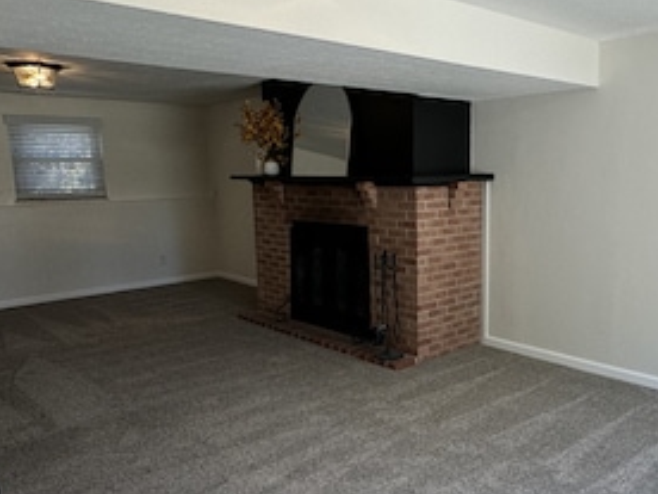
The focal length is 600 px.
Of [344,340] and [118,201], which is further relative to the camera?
[118,201]

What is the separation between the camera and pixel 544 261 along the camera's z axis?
13.2 ft

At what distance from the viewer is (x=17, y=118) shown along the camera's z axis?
658 cm

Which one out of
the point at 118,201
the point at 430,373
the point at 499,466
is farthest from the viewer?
the point at 118,201

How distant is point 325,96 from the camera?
5.08m

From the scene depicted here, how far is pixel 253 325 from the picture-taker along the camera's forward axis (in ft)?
17.8

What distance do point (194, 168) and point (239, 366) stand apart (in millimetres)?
3839

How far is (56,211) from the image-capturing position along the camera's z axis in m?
6.77

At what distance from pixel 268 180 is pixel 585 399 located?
11.1 feet

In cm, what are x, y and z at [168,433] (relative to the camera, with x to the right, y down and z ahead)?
(-80, 98, 328)

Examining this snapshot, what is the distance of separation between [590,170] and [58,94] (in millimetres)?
5128

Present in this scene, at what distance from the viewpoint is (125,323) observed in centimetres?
567

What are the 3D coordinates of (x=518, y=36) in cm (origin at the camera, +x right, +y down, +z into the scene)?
(102, -110, 305)

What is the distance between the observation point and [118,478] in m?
2.84

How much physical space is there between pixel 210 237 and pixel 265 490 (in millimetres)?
5443

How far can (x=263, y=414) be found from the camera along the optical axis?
11.3 feet

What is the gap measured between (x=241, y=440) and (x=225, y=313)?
283cm

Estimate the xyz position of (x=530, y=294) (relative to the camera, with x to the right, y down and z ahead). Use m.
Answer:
(1.49, 0.35, 4.14)

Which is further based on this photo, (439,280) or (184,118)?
(184,118)

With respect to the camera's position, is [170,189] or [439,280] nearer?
[439,280]

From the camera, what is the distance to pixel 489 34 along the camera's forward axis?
114 inches

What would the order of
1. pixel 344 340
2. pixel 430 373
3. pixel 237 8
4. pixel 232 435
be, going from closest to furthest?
pixel 237 8 < pixel 232 435 < pixel 430 373 < pixel 344 340

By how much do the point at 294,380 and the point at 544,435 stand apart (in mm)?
1698
